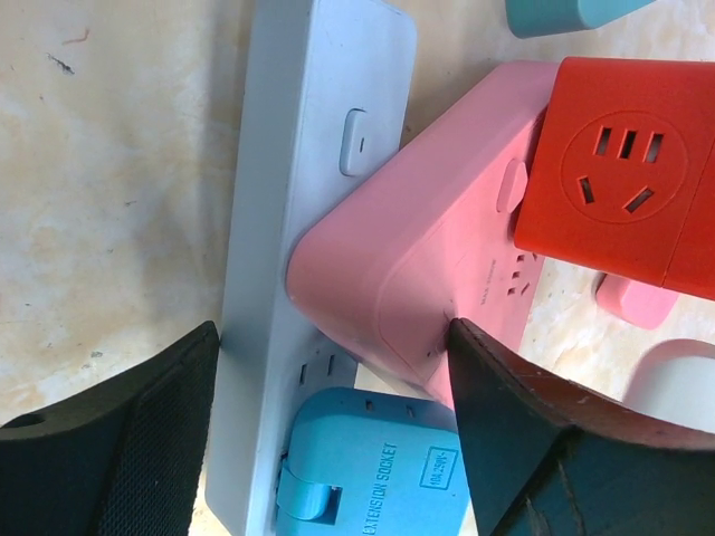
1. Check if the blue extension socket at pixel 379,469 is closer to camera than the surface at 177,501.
no
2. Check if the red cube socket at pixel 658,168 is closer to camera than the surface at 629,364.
yes
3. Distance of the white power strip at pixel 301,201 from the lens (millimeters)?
about 126 mm
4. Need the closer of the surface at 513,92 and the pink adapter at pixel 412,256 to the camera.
the pink adapter at pixel 412,256
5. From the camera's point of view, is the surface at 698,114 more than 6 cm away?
yes
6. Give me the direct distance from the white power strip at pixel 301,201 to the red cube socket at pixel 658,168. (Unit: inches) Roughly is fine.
about 4 in
